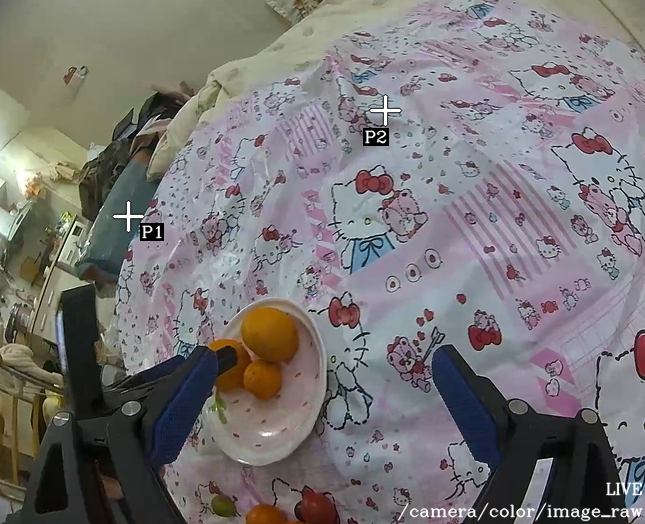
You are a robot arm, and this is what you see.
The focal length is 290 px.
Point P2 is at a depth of 35 centimetres.
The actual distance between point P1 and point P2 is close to 65 centimetres.
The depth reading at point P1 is 61 centimetres.
